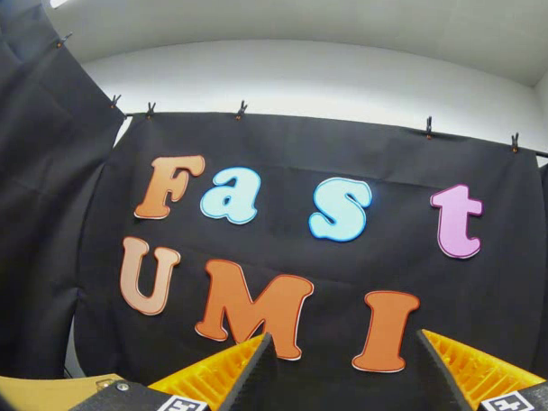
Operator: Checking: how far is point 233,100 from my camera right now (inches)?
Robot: 69.9 inches.
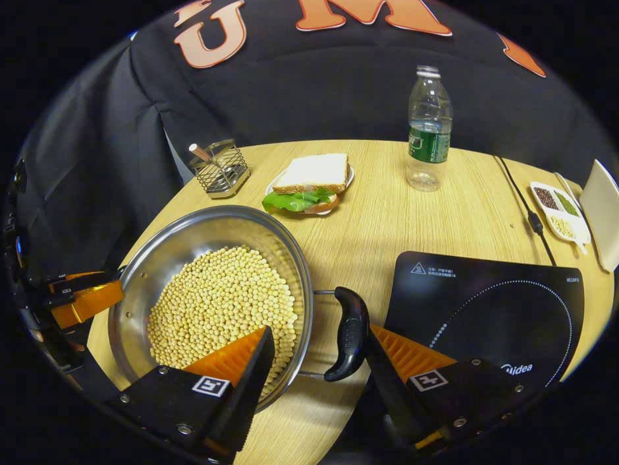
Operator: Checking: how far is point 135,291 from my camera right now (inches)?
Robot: 8.3 inches.
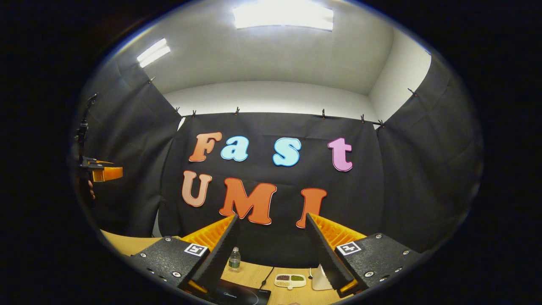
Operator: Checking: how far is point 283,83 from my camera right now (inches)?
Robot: 71.2 inches.
